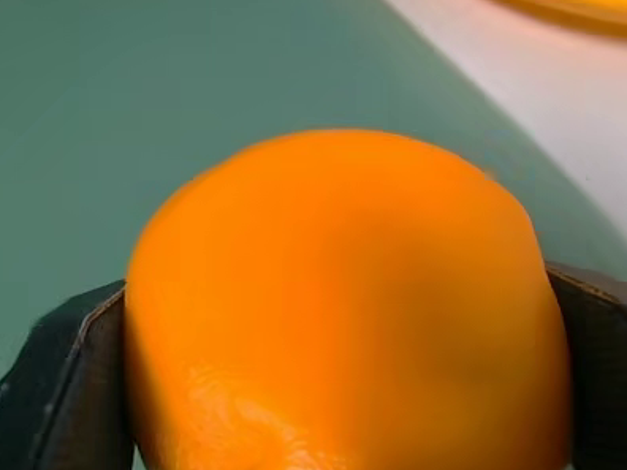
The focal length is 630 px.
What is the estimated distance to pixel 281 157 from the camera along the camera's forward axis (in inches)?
3.37

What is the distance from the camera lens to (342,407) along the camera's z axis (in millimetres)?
67

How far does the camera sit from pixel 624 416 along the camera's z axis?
72 mm

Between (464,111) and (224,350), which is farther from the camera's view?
(464,111)

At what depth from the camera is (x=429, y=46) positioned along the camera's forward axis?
0.641 feet

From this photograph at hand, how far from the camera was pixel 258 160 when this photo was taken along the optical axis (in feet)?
0.281

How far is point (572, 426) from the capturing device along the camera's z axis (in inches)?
3.21

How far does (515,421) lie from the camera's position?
0.235ft

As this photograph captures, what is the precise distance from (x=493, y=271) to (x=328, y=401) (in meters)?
0.027

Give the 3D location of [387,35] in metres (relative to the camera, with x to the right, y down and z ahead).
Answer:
(0.023, -0.062, 0.197)

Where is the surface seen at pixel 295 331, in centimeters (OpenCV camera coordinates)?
(-0.2, 1.1, 7.1)

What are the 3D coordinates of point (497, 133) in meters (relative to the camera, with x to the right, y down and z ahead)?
(0.050, -0.028, 0.176)

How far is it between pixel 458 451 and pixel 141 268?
0.145 feet

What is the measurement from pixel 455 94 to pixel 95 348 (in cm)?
14.2

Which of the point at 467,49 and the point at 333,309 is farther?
the point at 467,49

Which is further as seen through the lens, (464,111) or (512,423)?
(464,111)

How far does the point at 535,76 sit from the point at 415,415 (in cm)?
14.9

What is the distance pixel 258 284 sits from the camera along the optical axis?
0.241 feet

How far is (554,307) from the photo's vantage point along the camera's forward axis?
3.27 inches
